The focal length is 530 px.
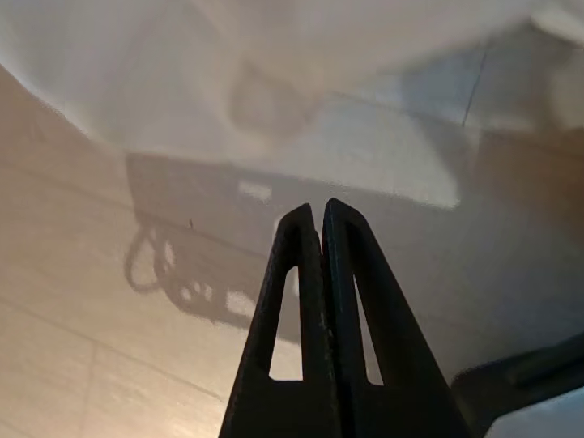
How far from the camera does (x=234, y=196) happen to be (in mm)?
644

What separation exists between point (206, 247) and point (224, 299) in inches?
2.84

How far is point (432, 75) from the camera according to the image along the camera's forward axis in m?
0.549

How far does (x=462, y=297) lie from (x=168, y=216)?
37.1 centimetres

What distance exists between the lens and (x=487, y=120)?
1.777 ft

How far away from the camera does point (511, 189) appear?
0.548 m

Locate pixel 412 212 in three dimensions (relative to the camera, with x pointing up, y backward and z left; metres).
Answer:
(0.007, -0.583, -0.131)

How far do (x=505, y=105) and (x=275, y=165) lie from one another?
0.824ft

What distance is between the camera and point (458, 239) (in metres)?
0.573

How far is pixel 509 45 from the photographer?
0.524 meters

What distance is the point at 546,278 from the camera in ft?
1.808

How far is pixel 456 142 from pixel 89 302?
0.537 m

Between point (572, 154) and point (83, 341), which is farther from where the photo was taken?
point (83, 341)

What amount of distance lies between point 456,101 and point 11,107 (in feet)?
1.904

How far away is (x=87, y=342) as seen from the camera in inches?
29.84

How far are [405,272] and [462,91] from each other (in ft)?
0.661

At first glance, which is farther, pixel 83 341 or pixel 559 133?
pixel 83 341

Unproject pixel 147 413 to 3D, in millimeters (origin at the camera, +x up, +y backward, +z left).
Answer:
(-283, -747, 211)

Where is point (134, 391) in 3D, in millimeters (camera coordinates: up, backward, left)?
(-251, -747, 229)

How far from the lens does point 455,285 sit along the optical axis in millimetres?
580
